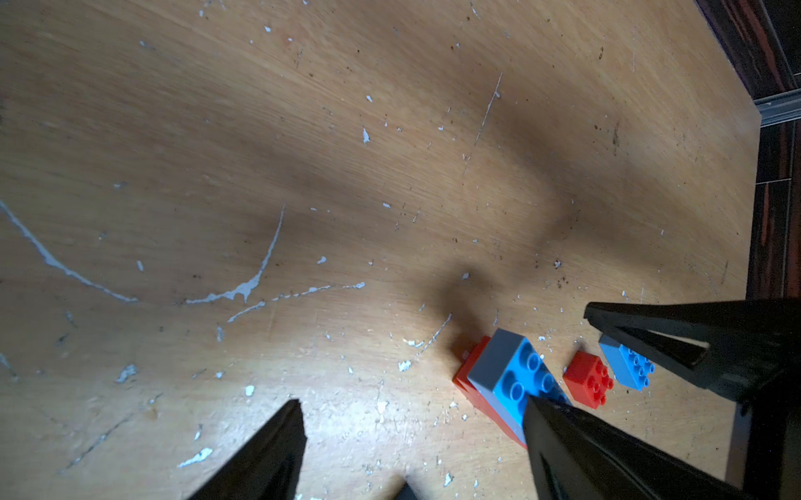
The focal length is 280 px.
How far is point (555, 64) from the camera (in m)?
0.244
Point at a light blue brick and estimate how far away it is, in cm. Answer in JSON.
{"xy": [632, 368], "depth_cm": 28.0}
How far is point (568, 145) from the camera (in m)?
0.255
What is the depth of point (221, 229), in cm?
13.0
